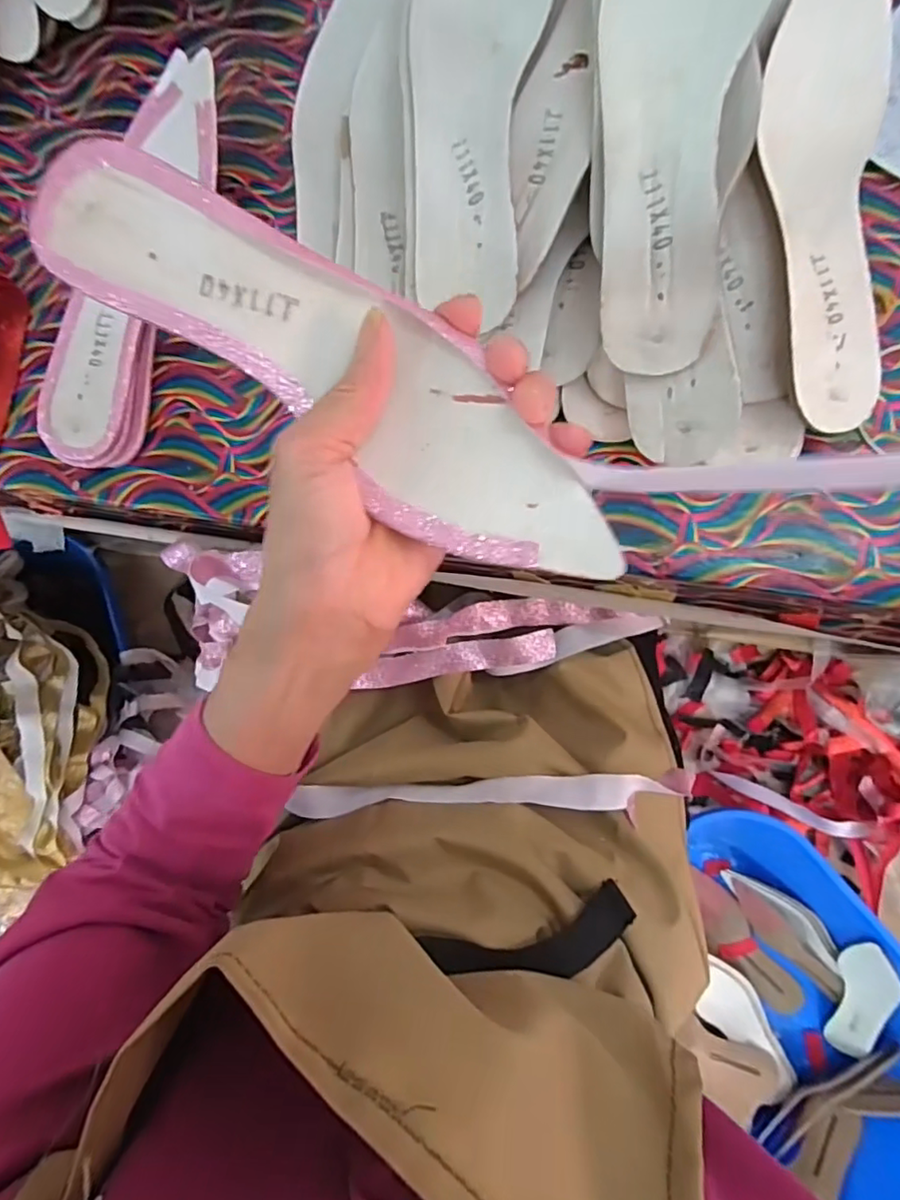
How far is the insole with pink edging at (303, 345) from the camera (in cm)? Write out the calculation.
Edge pixels: (59, 154), (621, 577)
True size ≈ 27.3 cm
Size in the image = sqrt((621 - 59)^2 + (577 - 154)^2) = 703 px
Focal length ≈ 590 px
Distance from the camera = focal length * true size / size in the image = 590 * 27.3 / 703 = 22.9 cm
